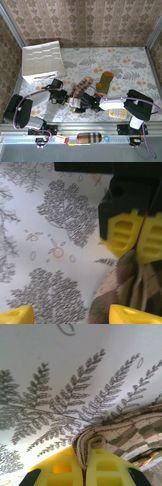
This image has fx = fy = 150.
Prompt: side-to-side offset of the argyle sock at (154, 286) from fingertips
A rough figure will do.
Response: right: 7 centimeters

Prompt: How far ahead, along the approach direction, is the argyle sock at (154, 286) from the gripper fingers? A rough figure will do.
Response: 4 centimeters

